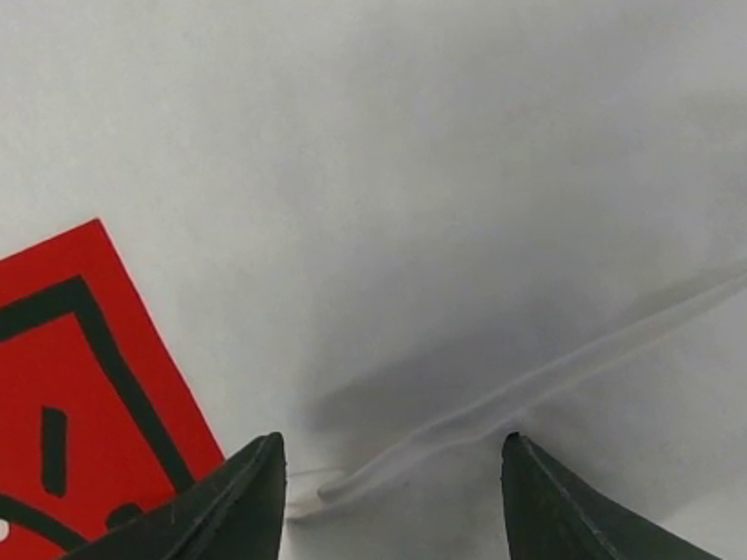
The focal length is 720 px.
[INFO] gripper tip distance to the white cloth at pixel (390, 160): 59 mm.
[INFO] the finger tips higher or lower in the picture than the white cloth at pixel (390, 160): Lower.
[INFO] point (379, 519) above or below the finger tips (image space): Below.
